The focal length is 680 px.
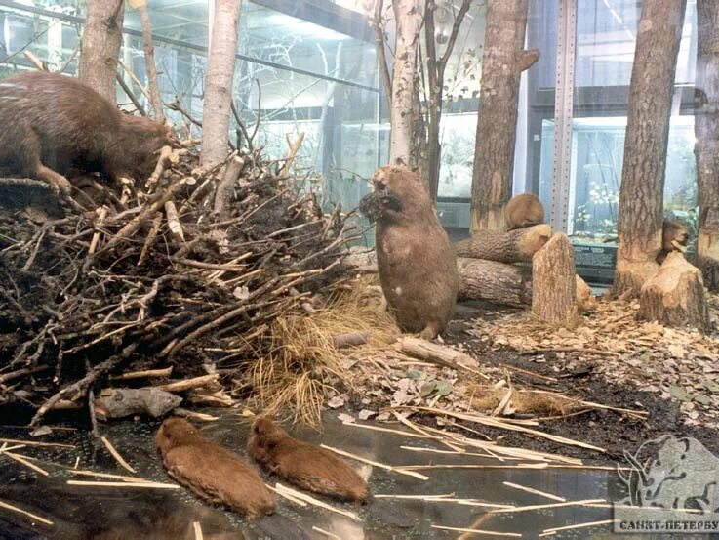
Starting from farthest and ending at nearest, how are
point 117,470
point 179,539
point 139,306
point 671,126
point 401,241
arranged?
point 401,241 → point 671,126 → point 139,306 → point 117,470 → point 179,539

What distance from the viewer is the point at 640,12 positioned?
421 cm

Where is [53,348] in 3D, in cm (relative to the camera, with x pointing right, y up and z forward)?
(-152, -39, 340)

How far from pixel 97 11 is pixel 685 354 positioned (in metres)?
4.23

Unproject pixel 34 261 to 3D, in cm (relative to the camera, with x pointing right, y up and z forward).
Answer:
(-161, 4, 339)

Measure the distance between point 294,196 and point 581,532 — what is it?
3741 mm

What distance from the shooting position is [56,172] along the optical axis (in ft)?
11.9

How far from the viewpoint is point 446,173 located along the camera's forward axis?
5094 mm

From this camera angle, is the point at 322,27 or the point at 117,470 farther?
the point at 322,27

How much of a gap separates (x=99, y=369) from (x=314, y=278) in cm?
195

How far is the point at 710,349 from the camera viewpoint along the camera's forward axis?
3.84 meters

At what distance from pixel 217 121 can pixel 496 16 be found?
2092 mm

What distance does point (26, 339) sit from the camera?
337 cm

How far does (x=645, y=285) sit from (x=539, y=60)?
170cm

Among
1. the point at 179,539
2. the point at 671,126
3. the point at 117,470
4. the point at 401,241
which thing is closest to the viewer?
the point at 179,539

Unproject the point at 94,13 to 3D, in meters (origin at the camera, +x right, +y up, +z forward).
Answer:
(-1.72, 1.66, 4.43)

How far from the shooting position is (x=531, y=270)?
17.6ft

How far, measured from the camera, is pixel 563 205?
475 cm

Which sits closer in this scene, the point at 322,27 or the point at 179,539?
the point at 179,539

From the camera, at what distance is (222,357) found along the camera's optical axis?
13.2 ft

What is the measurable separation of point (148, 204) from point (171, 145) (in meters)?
0.72

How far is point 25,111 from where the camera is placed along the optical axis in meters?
3.45

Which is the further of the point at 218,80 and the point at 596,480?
the point at 218,80
